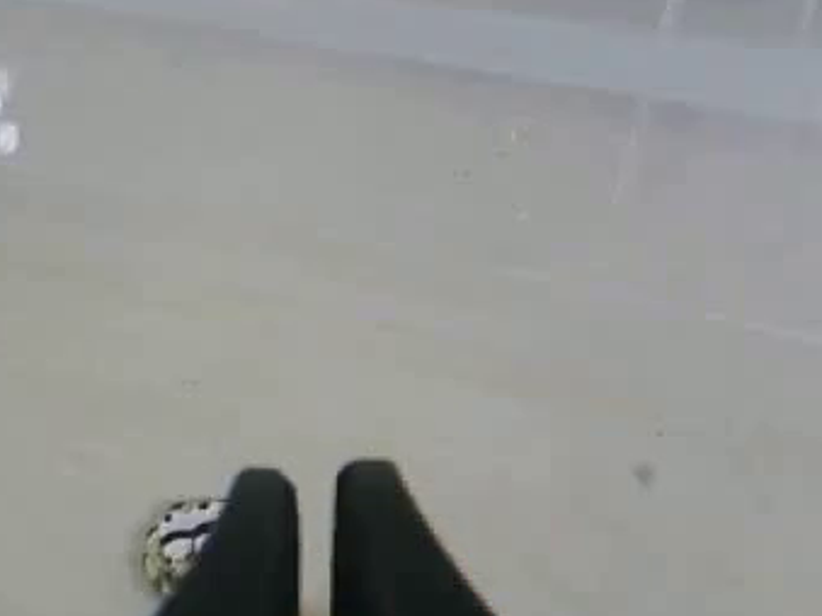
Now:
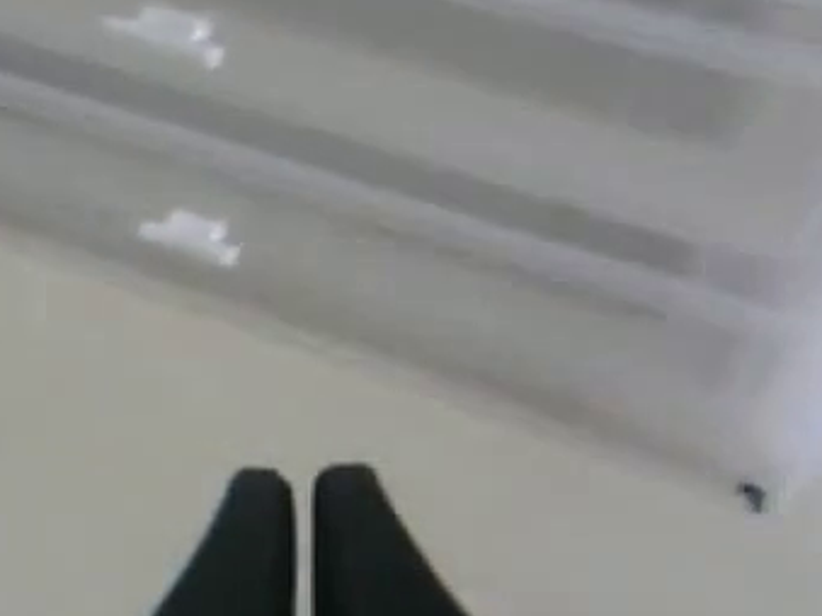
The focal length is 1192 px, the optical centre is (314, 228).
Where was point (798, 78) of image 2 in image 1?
out of view
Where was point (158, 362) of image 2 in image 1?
[241, 115]
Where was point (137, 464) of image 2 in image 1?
[230, 205]
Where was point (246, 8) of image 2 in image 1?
out of view
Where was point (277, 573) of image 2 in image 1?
on the gripper
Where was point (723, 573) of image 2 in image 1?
out of view
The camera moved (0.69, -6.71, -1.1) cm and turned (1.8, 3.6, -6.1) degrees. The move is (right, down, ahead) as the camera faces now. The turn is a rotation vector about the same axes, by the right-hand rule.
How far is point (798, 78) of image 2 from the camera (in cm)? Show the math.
Match in image 1: out of view, so can't triangulate
Depth: about 24.3 cm
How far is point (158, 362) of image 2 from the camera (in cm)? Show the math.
Match in image 1: (241, 115)
Lens distortion: small
Corrected for the turn = (241, 115) rotated by (-1.8, -3.6, 6.1) degrees = (176, 141)
Shift in y = 141 - 362 = -221 px
Pixels from centre = 141 - 228 = -87 px
Depth = (focal length * move down - pixels from centre * move ahead) / shift = (1192 * (-6.71) - (-87) * (-1.1)) / (-221) = (-7998.32 - 95.7) / (-221) = -8094.02 / (-221) = 36.6 cm
